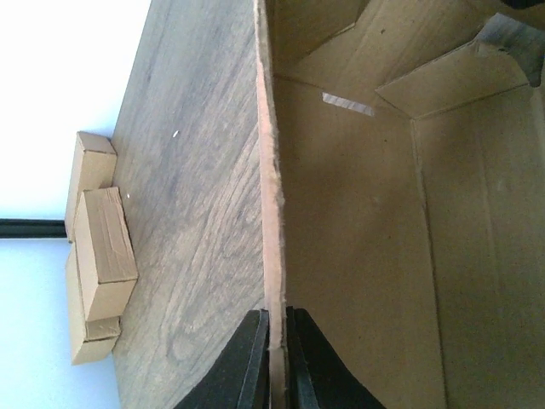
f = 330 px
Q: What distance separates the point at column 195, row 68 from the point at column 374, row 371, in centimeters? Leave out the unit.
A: 34.3
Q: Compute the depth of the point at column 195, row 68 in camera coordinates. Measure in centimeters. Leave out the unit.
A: 36.0
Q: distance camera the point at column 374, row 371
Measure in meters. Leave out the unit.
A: 0.115
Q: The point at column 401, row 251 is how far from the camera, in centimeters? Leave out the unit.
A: 13.5
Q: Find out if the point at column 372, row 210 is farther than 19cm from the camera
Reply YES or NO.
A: NO.
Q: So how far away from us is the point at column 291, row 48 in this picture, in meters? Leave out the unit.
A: 0.115
